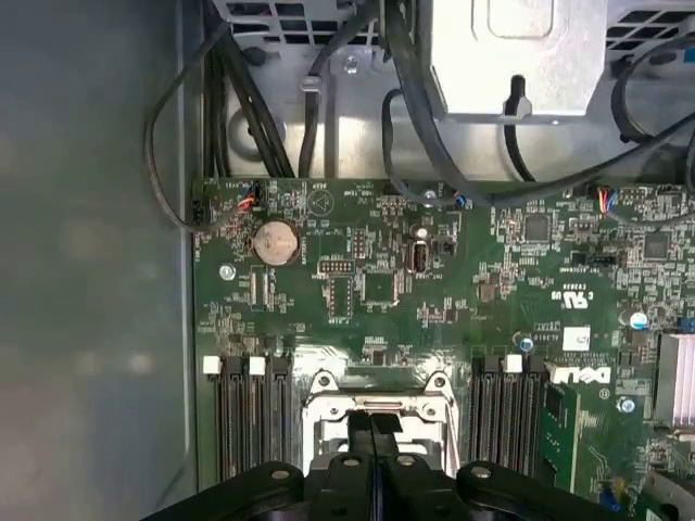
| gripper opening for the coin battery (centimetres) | 2.2 |
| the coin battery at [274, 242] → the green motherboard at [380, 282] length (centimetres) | 5.4 |
